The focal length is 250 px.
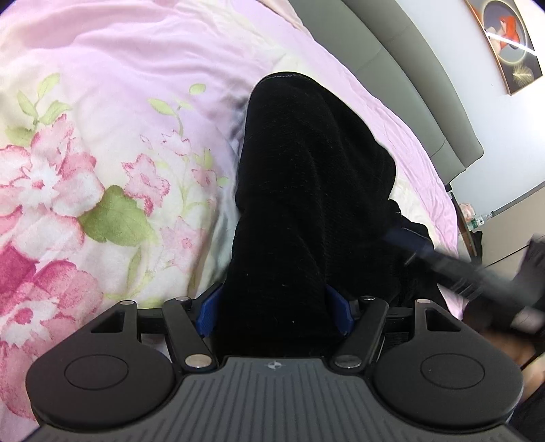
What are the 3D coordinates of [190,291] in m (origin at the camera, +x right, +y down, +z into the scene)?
(-0.045, 0.033, 0.131)

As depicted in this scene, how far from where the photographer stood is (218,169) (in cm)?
17.9

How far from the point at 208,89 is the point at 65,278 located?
20.1 centimetres

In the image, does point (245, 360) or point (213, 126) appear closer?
point (245, 360)

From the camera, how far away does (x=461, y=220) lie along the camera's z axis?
131.2 centimetres

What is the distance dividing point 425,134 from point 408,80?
11.56 inches

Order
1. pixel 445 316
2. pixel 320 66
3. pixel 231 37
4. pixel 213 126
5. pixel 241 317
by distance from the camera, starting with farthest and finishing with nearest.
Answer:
pixel 320 66 > pixel 231 37 > pixel 213 126 > pixel 241 317 > pixel 445 316

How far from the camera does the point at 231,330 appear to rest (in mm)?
110

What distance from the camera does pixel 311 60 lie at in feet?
1.735

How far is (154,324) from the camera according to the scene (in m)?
0.086

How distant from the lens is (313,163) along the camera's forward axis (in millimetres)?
152

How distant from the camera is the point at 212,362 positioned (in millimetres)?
62

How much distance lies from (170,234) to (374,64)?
118.9 centimetres

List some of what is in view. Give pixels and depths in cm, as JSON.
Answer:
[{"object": "pink floral duvet", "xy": [102, 143], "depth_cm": 11.4}]

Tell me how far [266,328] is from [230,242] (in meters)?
0.070

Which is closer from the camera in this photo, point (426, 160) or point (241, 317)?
point (241, 317)

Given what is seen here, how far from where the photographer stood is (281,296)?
11.5 centimetres

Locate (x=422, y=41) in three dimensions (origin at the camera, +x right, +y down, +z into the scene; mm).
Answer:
(743, -953, 831)
